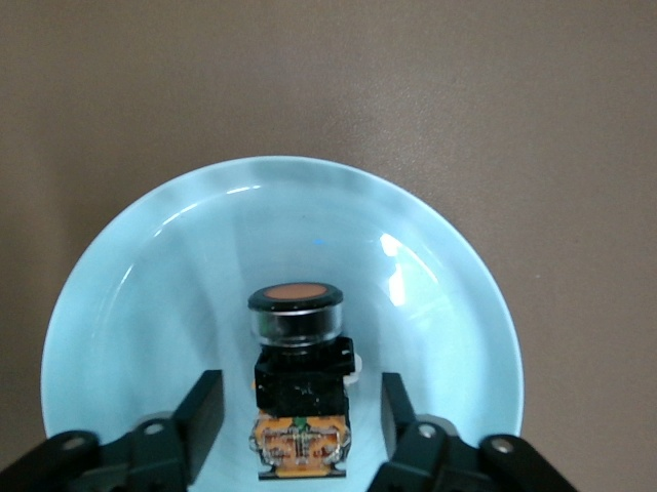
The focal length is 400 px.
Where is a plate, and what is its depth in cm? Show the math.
Location: (151, 313)
Opposite edges: (49, 324), (512, 324)
Size in pixels = 512 - 49 = 463 px
Physical size ≈ 17.4 cm
Distance = focal length × physical size / size in pixels = 400 × 17.4 / 463 = 15.0 cm
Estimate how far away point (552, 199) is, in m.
0.16
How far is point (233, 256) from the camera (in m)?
0.16
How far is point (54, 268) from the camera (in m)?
0.17
